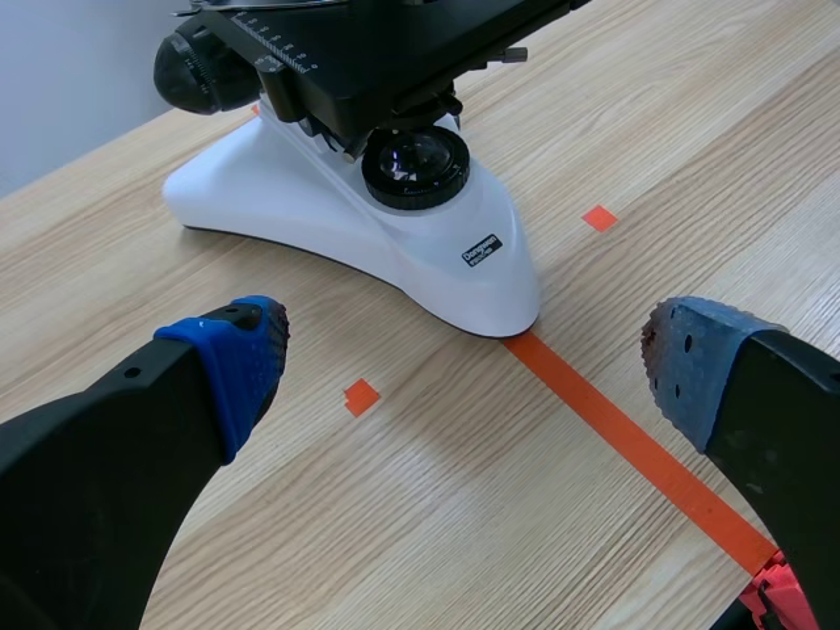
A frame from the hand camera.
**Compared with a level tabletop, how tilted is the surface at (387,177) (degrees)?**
13 deg

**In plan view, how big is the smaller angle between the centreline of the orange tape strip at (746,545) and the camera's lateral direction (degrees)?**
51 deg

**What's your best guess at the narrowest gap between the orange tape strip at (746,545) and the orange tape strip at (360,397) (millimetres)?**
86 millimeters

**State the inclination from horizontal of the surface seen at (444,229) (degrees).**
36 deg

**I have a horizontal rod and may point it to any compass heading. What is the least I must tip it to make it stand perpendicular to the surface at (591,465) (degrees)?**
90 deg

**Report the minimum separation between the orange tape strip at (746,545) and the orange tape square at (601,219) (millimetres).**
102 millimeters

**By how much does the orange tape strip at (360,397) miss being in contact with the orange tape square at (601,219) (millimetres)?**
197 millimeters

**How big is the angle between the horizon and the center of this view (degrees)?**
56 deg

